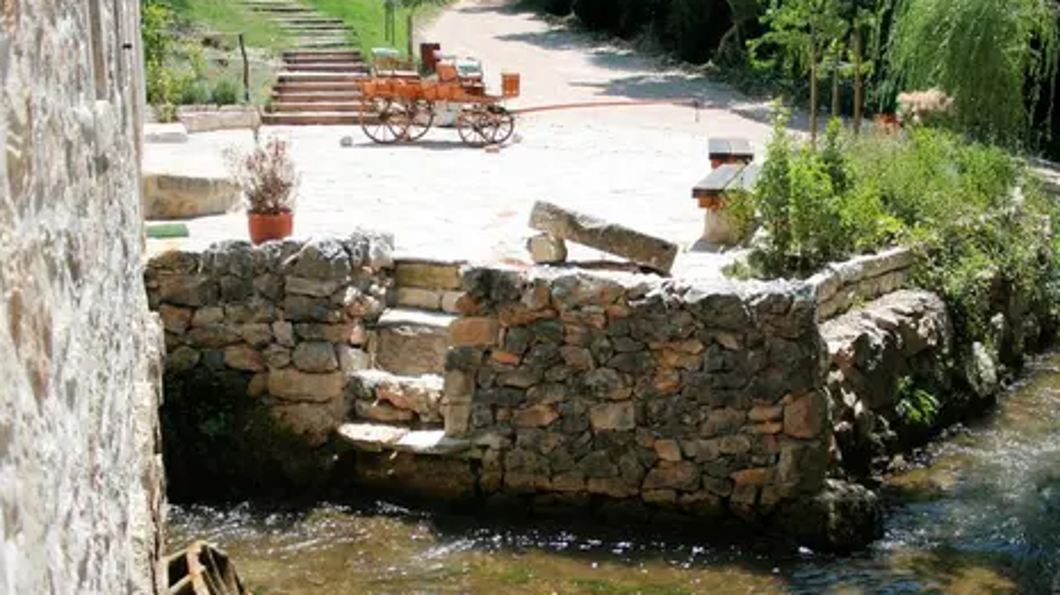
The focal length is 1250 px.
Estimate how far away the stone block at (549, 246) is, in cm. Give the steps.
Opposite edges: (527, 248), (567, 248)
Real size ≈ 29.9 cm
Size in pixels = 567 − 527 = 40 px
Depth = focal length × real size ÷ size in pixels = 1250 × 29.9 ÷ 40 = 934.4 cm
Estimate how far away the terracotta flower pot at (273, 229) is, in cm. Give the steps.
Opposite edges: (247, 226), (293, 226)
Real size ≈ 34.1 cm
Size in pixels = 293 − 247 = 46 px
Depth = focal length × real size ÷ size in pixels = 1250 × 34.1 ÷ 46 = 926.6 cm
